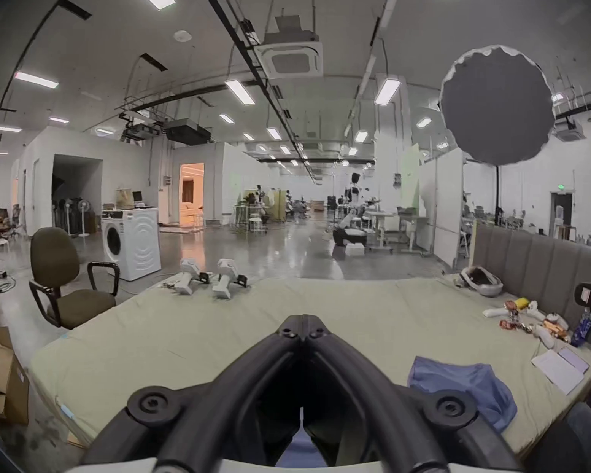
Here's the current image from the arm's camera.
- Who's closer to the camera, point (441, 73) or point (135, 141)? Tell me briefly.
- Point (441, 73) is nearer the lens.
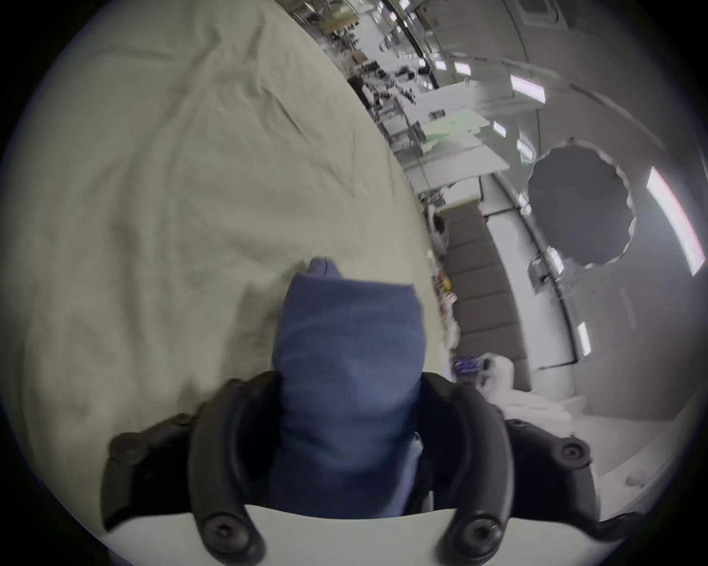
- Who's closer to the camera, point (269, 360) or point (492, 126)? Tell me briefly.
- Point (269, 360) is nearer the lens.
